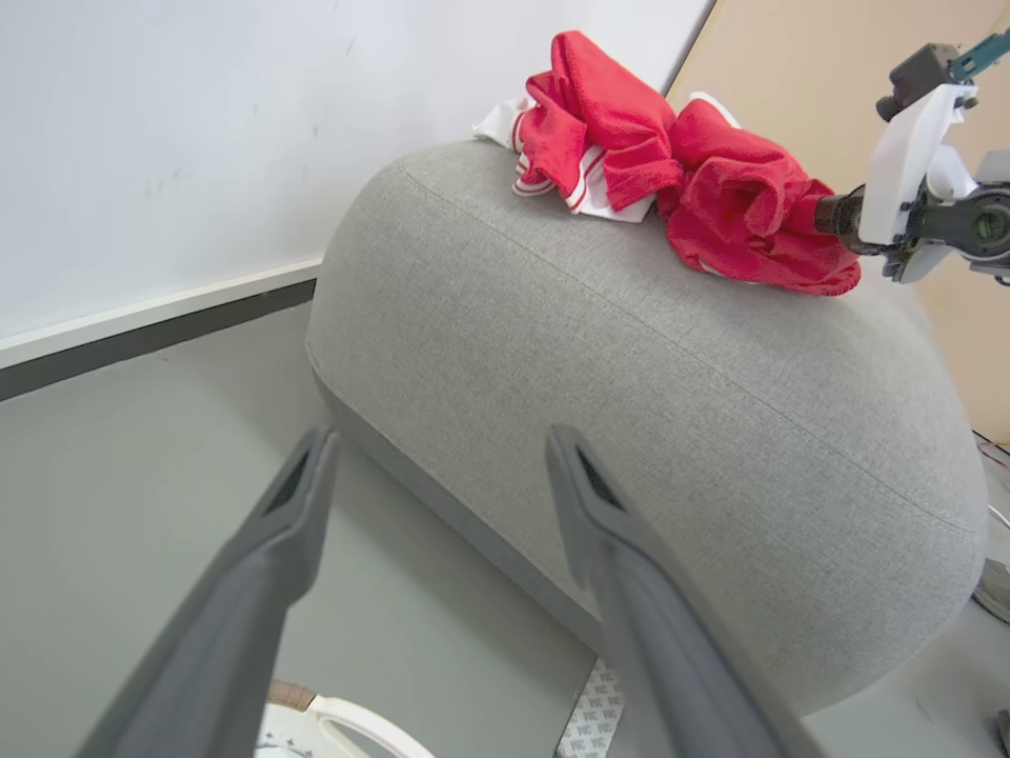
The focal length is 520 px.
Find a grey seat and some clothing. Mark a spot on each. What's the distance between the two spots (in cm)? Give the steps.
Grey seat: at (651, 399), depth ≈ 34.7 cm
Clothing: at (661, 170), depth ≈ 37.7 cm
Gap across the image ≈ 17.2 cm
Depth gap = 37.7 − 34.7 = 3.0 cm
Straight-line distance = √(gap across the image² + depth gap²) = √(17.2² + 3.0²) = 17.5 cm
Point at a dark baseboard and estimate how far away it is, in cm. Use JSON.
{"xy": [21, 374], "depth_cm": 51.8}
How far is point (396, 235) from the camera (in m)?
0.423
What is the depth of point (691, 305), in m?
0.361
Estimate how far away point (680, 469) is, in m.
0.344
